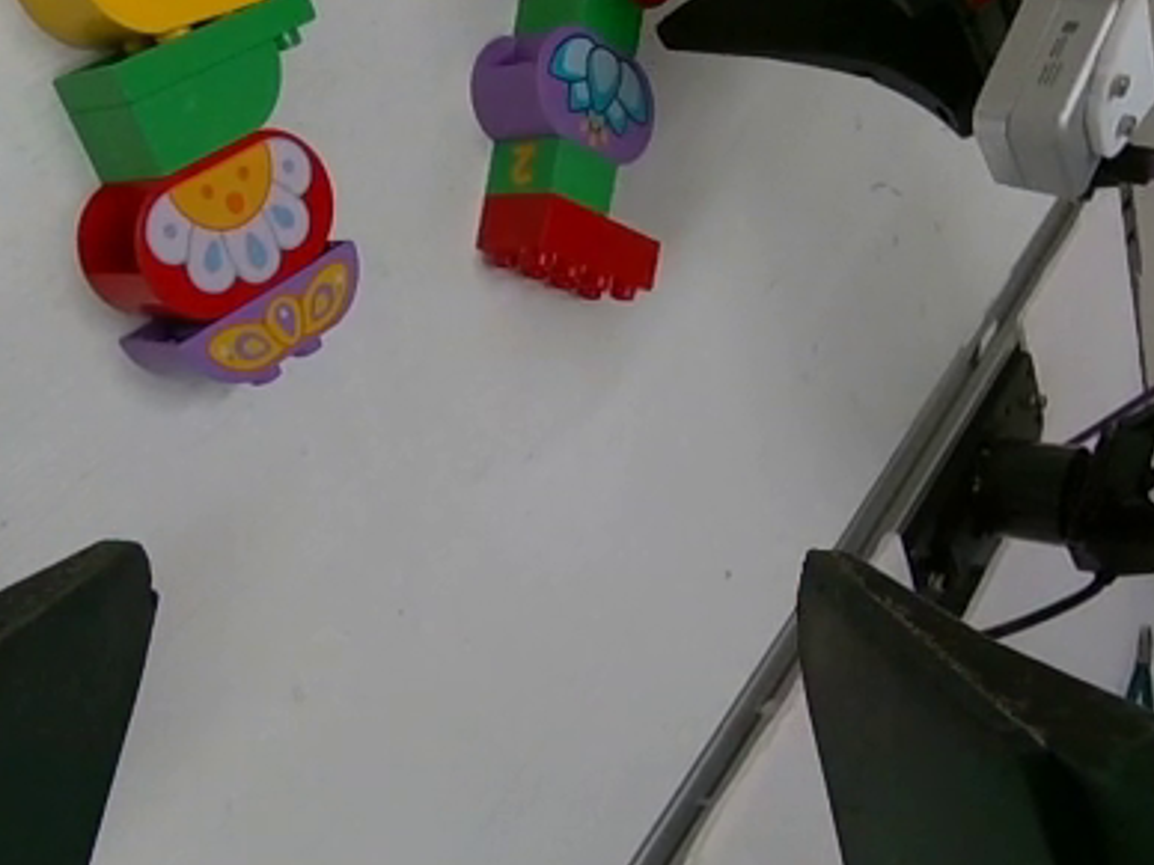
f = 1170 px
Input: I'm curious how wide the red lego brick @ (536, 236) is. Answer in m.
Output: 0.030 m.
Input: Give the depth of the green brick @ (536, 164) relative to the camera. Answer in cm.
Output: 39.8 cm.
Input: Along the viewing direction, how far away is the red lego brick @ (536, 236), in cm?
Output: 39.5 cm.
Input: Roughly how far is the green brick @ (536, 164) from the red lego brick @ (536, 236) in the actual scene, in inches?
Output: 1.0 in.
